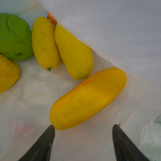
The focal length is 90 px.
How far off are the gripper fingertips from the long yellow fruit at 87,99?
~36 mm

